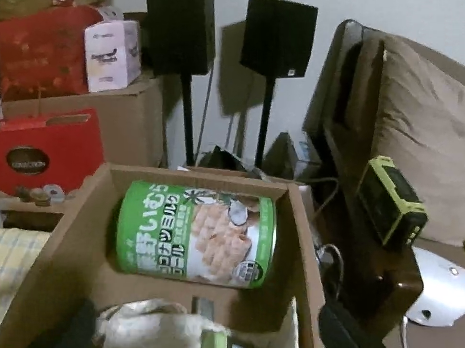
- direct distance the green can near (175, 231)–the cardboard box near (112, 44): 20 in
- the green can span: 5 in
- the green can width (real): 3 in
